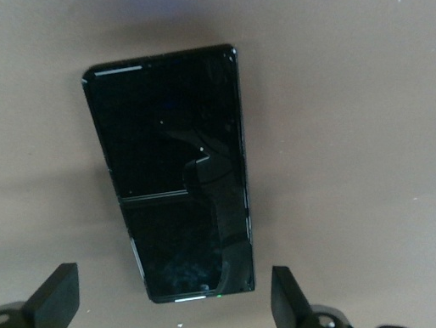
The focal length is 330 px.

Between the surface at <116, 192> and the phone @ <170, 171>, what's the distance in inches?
1.2

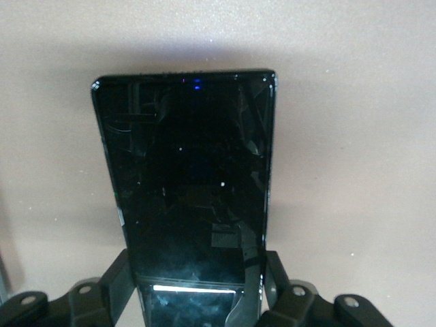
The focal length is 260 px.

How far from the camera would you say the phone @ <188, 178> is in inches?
4.4

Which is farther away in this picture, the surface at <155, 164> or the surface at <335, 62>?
surface at <335, 62>

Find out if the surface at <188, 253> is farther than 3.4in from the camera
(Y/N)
Y

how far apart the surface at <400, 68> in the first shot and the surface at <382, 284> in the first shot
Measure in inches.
6.5

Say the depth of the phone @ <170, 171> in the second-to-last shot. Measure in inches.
6.5

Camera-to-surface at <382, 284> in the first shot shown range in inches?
9.9

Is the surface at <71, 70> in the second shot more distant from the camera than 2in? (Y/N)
Y

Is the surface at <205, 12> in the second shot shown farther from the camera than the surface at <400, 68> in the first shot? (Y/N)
N

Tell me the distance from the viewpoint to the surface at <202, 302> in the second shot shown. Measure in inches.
5.6

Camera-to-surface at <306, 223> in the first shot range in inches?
8.4

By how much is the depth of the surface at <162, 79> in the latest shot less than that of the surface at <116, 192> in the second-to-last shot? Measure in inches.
2.9

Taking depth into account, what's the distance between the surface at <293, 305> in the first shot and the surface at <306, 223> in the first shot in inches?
4.0

